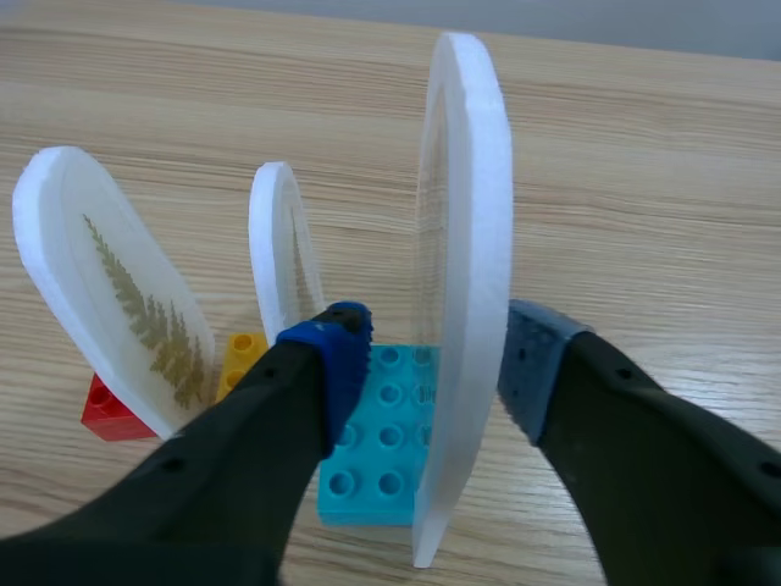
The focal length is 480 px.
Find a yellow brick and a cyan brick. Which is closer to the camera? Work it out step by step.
Yellow brick: at (241, 358), depth: about 17.5 cm
Cyan brick: at (371, 446), depth: about 14.8 cm
Comparison: 14.8 < 17.5
Closer: cyan brick
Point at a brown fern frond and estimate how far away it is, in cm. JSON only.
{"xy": [150, 322], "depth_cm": 13.6}
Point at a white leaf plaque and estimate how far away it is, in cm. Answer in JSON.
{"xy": [470, 220], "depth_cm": 8.2}
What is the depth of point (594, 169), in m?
0.29
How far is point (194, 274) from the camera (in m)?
0.23
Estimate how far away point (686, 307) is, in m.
0.23
